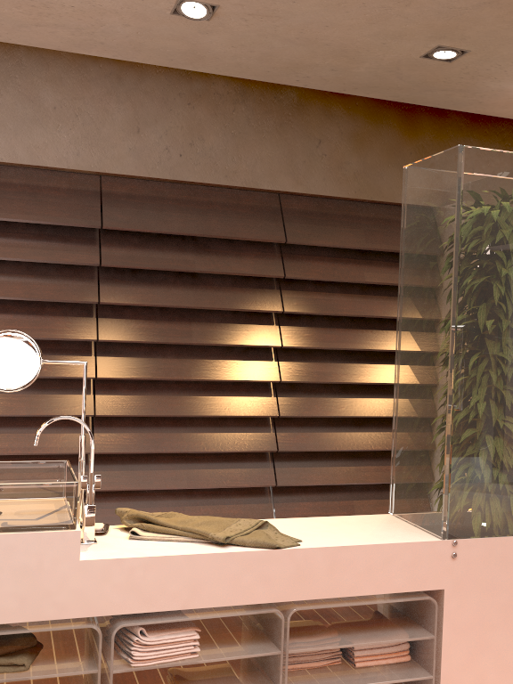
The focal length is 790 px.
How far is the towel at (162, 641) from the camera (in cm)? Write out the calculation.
Opposite edges: (115, 647), (198, 641)
Real size ~ 23.5 cm
Apparent size = sqrt((198 - 115)**2 + (647 - 641)**2) = 83 px
Distance = focal length * real size / apparent size = 790 * 23.5 / 83 = 223.7 cm
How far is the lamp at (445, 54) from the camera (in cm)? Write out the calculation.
Opposite edges: (421, 57), (468, 52)
Real size ~ 21.0 cm
Apparent size = sqrt((468 - 421)**2 + (57 - 52)**2) = 47 px
Distance = focal length * real size / apparent size = 790 * 21.0 / 47 = 353.0 cm
